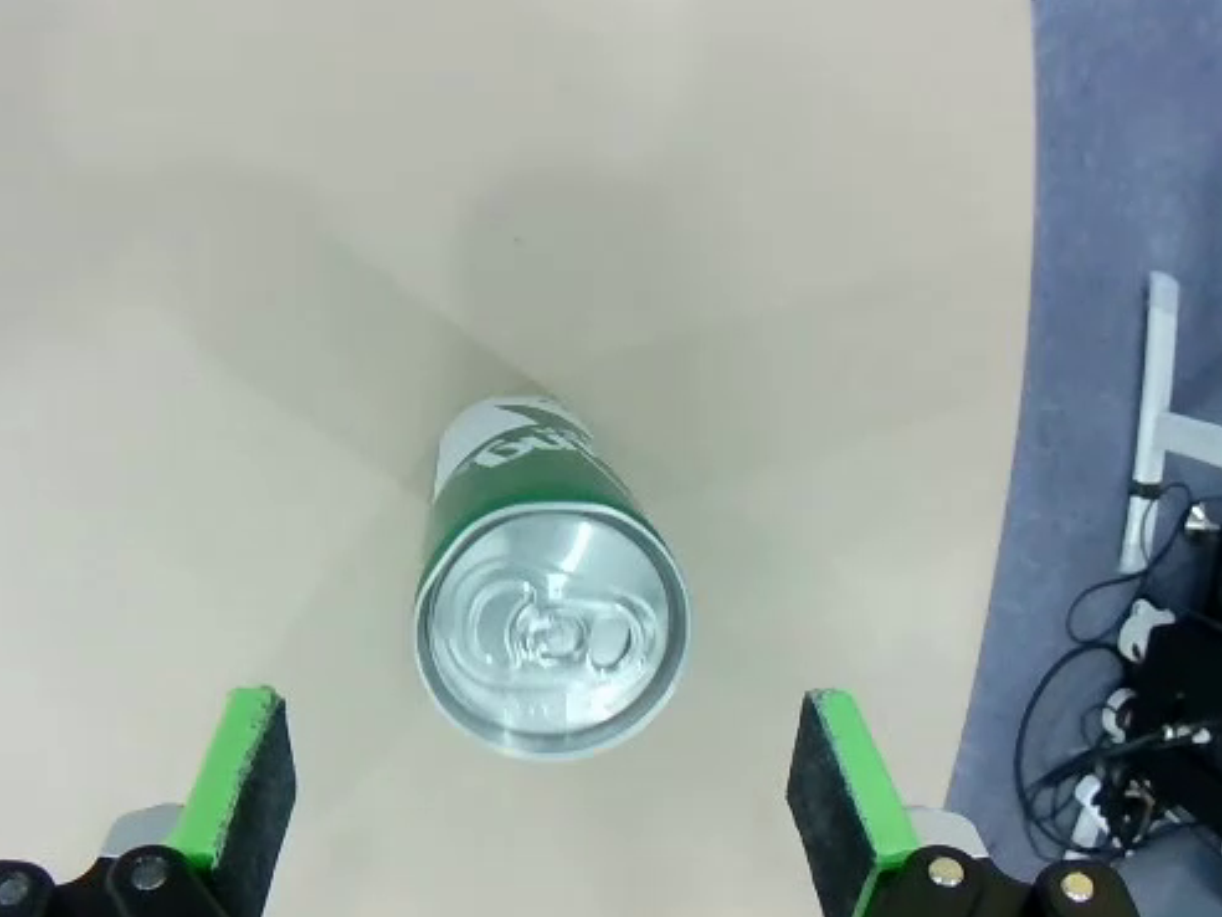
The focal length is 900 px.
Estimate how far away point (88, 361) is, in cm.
27.4
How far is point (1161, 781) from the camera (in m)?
1.14
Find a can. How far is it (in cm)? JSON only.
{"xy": [550, 595], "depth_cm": 16.5}
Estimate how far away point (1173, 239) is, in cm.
115.7
